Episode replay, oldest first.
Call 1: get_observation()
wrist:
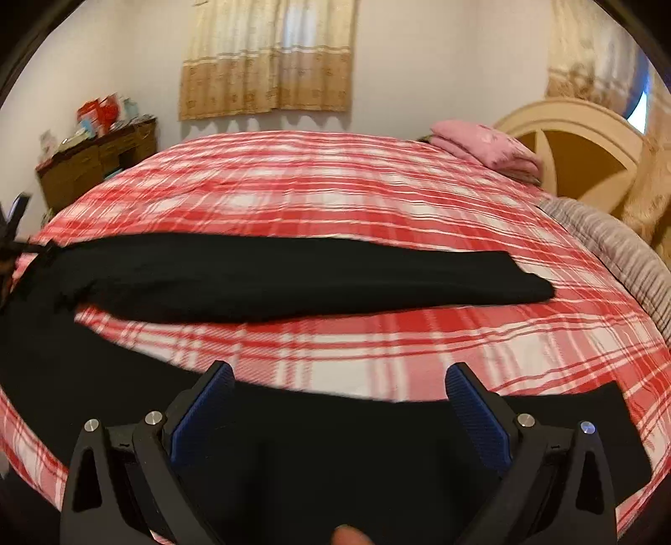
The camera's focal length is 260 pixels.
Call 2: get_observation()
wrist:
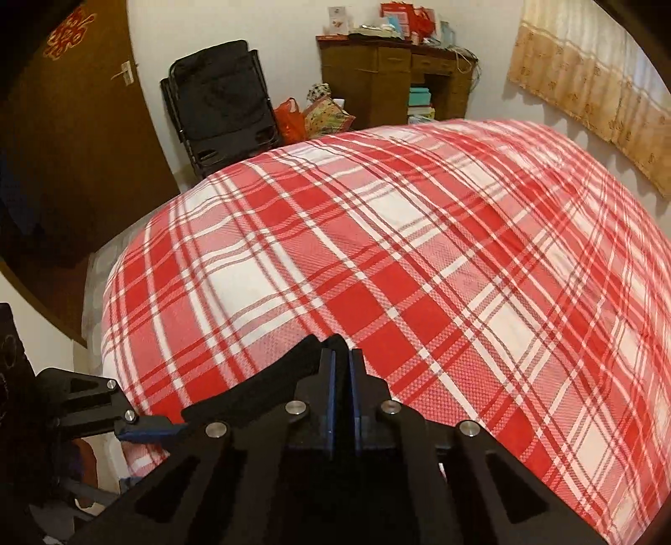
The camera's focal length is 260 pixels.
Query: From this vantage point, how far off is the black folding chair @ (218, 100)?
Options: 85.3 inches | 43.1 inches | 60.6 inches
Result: 43.1 inches
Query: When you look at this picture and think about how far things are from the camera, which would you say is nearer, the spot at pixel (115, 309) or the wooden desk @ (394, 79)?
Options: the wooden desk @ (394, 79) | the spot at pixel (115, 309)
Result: the spot at pixel (115, 309)
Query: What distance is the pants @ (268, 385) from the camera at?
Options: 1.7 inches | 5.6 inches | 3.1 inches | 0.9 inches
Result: 5.6 inches
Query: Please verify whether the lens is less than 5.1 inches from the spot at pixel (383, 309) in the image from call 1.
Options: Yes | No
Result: No
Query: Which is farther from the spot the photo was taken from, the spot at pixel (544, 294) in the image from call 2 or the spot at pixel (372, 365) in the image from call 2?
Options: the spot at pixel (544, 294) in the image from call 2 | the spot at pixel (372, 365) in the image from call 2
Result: the spot at pixel (544, 294) in the image from call 2
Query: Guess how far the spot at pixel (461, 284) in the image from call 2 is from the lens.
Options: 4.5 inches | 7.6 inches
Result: 7.6 inches
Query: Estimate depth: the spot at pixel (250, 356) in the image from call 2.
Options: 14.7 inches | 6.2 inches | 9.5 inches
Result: 6.2 inches
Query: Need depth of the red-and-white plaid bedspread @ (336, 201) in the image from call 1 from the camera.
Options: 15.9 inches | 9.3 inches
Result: 15.9 inches
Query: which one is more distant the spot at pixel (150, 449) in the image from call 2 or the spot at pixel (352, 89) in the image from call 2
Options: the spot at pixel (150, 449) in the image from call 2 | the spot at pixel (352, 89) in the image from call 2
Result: the spot at pixel (352, 89) in the image from call 2
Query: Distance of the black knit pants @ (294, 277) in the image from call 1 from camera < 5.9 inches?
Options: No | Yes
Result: No
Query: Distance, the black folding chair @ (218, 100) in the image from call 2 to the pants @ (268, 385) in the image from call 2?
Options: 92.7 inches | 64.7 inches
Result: 64.7 inches
